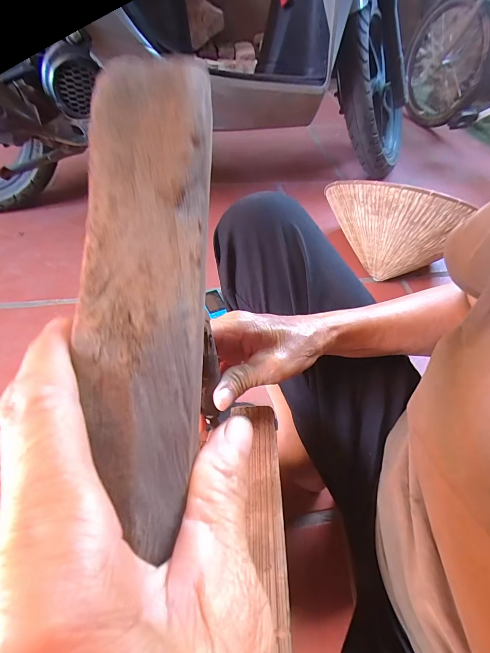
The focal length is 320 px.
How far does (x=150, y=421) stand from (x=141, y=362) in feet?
0.06

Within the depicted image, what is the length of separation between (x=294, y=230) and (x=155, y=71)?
201 millimetres

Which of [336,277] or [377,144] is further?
[377,144]

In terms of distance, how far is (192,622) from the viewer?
6.8cm

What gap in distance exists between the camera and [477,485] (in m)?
0.17

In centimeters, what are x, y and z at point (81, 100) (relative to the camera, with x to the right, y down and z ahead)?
(-38.6, -53.2, 74.6)

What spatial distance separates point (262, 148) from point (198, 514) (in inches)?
49.76

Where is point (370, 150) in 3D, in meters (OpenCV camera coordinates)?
(0.392, -0.548, 0.988)

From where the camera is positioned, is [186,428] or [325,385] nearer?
[186,428]

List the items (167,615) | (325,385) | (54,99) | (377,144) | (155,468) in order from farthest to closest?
1. (377,144)
2. (54,99)
3. (325,385)
4. (155,468)
5. (167,615)

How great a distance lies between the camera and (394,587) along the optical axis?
25.1 cm

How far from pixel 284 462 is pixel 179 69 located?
489 millimetres

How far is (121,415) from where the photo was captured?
0.09 m

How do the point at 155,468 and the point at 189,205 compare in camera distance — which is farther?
the point at 189,205

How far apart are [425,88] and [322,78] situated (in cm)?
140.1

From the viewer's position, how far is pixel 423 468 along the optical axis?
219 mm

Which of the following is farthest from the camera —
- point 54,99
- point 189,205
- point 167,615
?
point 54,99

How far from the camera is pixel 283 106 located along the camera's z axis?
0.85 m

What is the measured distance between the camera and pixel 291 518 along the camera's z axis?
51.7cm

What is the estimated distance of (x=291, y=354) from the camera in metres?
0.24

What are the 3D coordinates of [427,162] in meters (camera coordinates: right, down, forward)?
(0.723, -0.650, 1.253)

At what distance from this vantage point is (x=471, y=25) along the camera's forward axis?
1249mm

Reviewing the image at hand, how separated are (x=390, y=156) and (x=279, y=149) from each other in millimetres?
408
